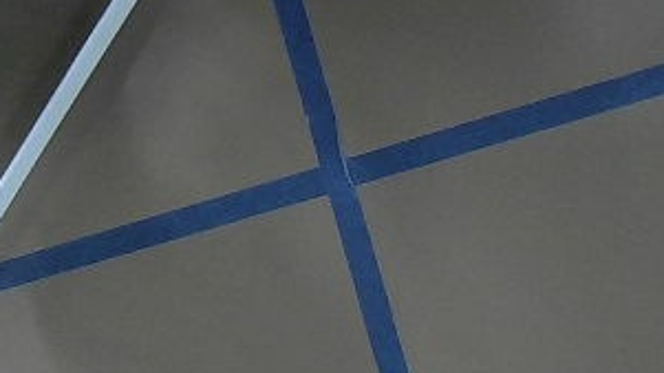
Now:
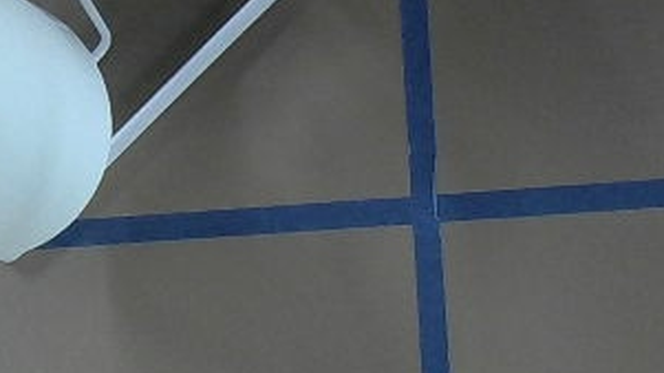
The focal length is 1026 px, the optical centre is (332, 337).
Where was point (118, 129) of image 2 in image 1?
[7, 164]
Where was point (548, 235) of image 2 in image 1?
[466, 174]
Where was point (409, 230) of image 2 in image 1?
[326, 201]
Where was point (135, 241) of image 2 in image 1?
[54, 274]
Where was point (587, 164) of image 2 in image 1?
[491, 93]
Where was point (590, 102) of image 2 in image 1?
[479, 29]
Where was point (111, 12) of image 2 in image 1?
out of view
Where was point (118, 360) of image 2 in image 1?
out of view
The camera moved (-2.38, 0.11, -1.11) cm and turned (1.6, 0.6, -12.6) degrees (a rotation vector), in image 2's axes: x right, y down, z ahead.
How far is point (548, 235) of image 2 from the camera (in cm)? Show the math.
Match in image 1: (466, 174)
Lens distortion: small
Corrected for the turn = (466, 174) rotated by (-1.6, -0.6, 12.6) degrees = (484, 235)
Parallax in x = 484 - 548 = -64 px
Pixels from centre = 484 - 332 = 152 px
Depth = (focal length * move right - pixels from centre * move ahead) / parallax = (1026 * (-2.38) - 152 * (-1.11)) / (-64) = (-2441.88 - (-168.72)) / (-64) = -2273.16 / (-64) = 35.5 cm
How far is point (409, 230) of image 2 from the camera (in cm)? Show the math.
Match in image 1: (326, 201)
Lens distortion: small
Corrected for the turn = (326, 201) rotated by (-1.6, -0.6, 12.6) degrees = (342, 231)
Parallax in x = 342 - 409 = -67 px
Pixels from centre = 342 - 332 = 10 px
Depth = (focal length * move right - pixels from centre * move ahead) / parallax = (1026 * (-2.38) - 10 * (-1.11)) / (-67) = (-2441.88 - (-11.1)) / (-67) = -2430.78 / (-67) = 36.3 cm
